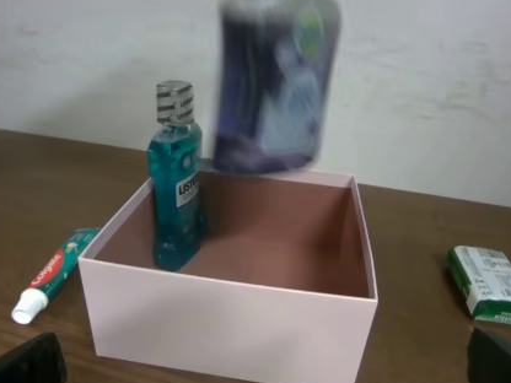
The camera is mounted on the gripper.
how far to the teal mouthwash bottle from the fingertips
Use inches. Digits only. 10.3
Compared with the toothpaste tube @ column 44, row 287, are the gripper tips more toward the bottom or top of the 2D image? Bottom.
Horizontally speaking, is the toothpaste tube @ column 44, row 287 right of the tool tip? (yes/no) No.
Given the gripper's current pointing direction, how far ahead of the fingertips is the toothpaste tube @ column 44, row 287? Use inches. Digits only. 8.1
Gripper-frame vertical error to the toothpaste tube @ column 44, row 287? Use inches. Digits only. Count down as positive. 5.2
